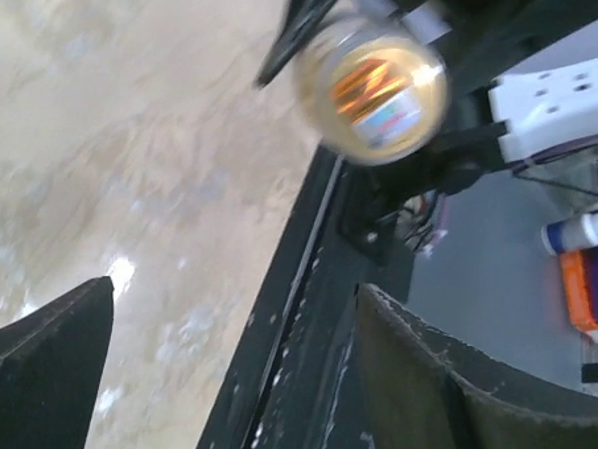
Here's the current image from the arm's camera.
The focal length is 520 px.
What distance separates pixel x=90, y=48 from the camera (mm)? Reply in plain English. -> Pixel x=90, y=48 is at a depth of 373 millimetres.
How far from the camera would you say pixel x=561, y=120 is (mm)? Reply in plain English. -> Pixel x=561, y=120 appears at a camera distance of 428 millimetres.
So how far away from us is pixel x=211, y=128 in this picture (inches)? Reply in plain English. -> Pixel x=211, y=128 lies at roughly 17.2 inches from the camera.
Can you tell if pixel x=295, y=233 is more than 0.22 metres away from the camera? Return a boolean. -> True
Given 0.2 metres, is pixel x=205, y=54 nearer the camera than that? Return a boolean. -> False
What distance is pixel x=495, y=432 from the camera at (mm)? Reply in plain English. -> The distance between the lens and pixel x=495, y=432 is 65 millimetres.
